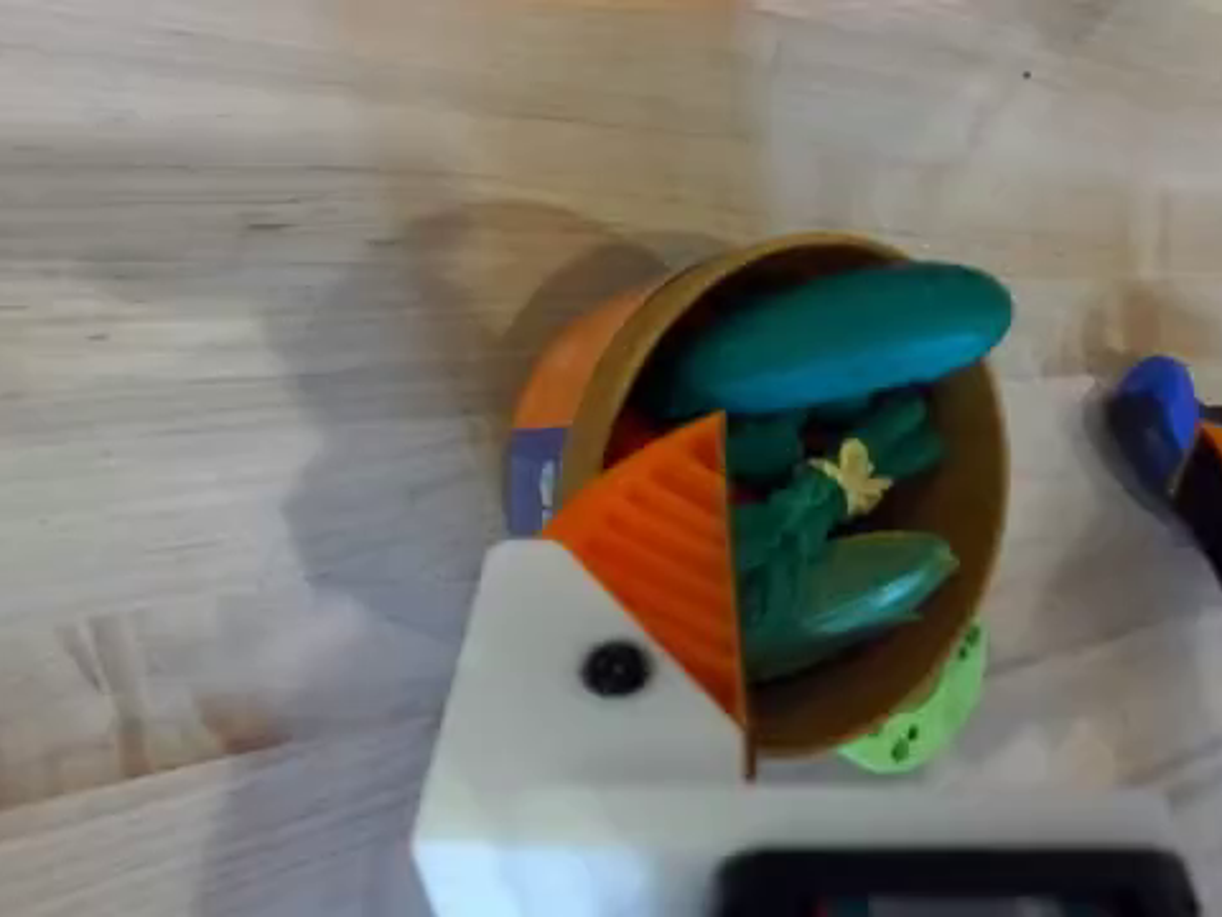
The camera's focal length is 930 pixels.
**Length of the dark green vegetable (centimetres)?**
I'd guess 9.3 cm.

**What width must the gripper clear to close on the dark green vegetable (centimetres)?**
Around 3.5 cm across.

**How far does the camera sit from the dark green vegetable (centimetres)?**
About 24.2 cm from the camera.

